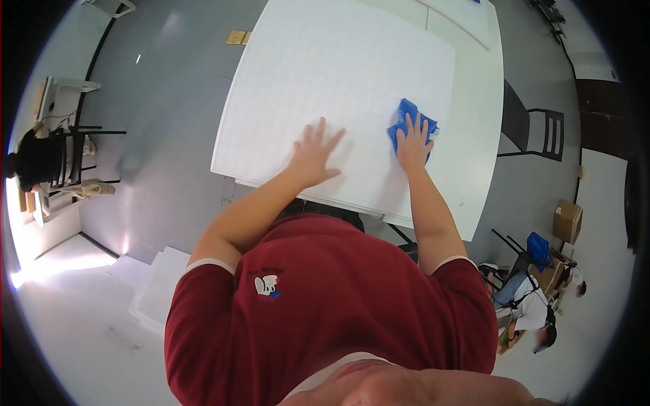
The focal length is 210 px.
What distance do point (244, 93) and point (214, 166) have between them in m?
0.19

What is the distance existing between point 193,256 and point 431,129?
0.58 metres

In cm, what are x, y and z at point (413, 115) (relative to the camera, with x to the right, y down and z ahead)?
(22.8, -21.7, 45.8)

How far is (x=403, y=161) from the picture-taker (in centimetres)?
46.3

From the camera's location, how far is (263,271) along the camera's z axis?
0.20 metres

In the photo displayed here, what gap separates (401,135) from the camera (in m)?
0.46

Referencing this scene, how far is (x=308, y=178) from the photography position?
394 millimetres

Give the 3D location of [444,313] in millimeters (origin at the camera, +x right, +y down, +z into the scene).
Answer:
(129, 119, 170)

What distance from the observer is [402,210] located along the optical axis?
54.3 cm

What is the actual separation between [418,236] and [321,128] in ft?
0.98

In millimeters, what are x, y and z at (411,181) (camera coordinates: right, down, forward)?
(204, -46, 447)

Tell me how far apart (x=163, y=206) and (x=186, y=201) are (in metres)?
0.19

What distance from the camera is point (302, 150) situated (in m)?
0.41

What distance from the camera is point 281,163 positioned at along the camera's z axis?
47.9 cm

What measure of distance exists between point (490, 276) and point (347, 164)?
6.235ft

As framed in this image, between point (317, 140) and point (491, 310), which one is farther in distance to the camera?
point (317, 140)

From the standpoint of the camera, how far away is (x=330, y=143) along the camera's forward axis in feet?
1.36

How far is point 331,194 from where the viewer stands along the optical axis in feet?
1.71

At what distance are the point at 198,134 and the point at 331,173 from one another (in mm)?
926
